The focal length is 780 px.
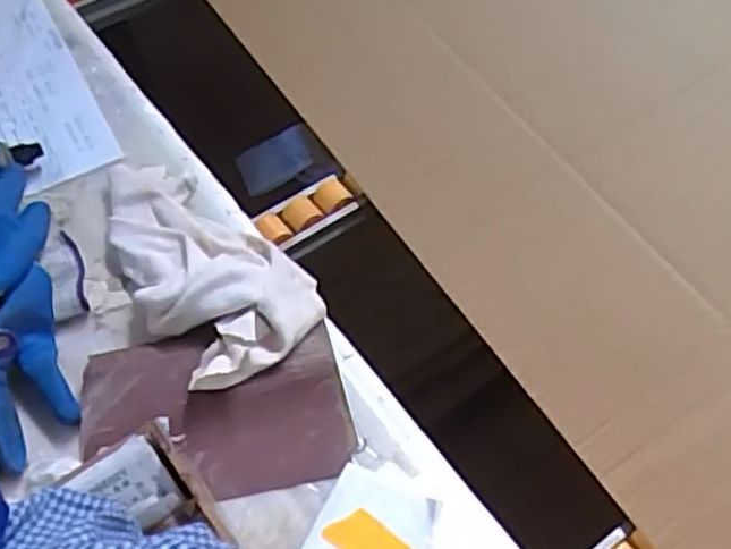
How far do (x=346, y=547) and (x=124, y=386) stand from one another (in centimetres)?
17.2

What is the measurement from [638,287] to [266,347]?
255 millimetres

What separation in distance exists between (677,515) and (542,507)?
1.417 ft

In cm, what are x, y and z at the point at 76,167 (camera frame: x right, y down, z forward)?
(-22.2, -8.2, 60.9)

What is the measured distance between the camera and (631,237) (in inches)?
21.23

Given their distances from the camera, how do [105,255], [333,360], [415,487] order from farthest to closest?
1. [105,255]
2. [333,360]
3. [415,487]

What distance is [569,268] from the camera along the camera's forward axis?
0.56 meters

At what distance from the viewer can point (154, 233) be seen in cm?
54.6

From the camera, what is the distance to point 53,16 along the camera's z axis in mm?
721

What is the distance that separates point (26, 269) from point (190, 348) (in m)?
0.12

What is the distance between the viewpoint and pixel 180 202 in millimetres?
575

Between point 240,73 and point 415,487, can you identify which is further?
point 240,73

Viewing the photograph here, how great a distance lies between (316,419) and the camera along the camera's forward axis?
48.0 centimetres

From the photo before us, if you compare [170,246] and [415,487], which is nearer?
[415,487]

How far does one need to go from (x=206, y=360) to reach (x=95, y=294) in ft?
0.37

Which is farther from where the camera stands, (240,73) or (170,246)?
(240,73)

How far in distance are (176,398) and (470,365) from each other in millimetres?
649

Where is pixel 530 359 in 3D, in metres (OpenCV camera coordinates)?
(0.117, 0.060, 0.546)

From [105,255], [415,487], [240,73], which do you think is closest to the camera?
[415,487]

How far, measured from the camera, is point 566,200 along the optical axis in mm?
566

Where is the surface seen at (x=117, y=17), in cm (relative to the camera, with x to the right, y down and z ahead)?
(-24.6, -25.4, 78.2)

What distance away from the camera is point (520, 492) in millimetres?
896

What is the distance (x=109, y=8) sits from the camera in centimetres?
77.4
